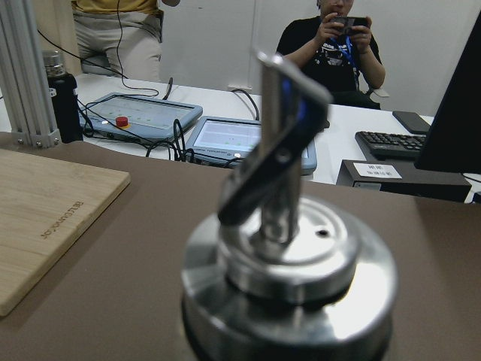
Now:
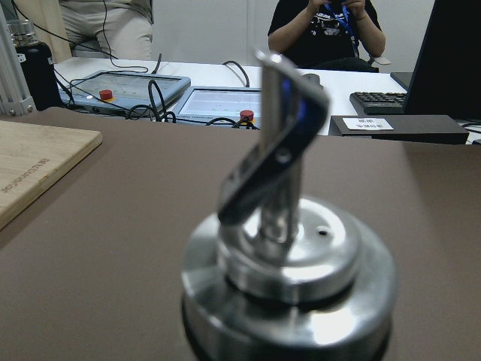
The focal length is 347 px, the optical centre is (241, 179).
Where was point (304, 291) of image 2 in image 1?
moved
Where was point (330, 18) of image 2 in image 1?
[333, 48]
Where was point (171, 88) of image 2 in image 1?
[185, 117]
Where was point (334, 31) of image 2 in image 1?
[337, 62]
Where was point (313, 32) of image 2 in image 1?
[317, 61]
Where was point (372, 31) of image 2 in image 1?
[373, 64]
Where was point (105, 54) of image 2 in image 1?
[114, 72]
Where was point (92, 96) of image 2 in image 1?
[107, 121]
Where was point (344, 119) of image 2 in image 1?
[355, 165]
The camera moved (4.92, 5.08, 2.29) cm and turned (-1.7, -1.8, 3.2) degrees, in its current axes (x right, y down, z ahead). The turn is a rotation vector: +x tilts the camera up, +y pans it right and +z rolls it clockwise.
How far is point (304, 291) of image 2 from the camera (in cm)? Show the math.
Same point in image 1: it moved, so can't triangulate
Depth by eye ≈ 18.4 cm
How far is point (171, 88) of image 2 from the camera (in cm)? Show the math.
Same point in image 1: (185, 117)
Lens distortion: small
With the camera's turn undone = (185, 117) rotated by (1.7, 1.8, -3.2) degrees = (192, 110)
Shift in y = 110 - 88 = 22 px
Pixels from centre = 110 - 179 = -69 px
Depth = (focal length · move down - pixels from centre · move ahead) / shift = (347 · 5.08 - (-69) · 2.29) / 22 = (1762.76 - (-158.01)) / 22 = 1920.77 / 22 = 87.3 cm
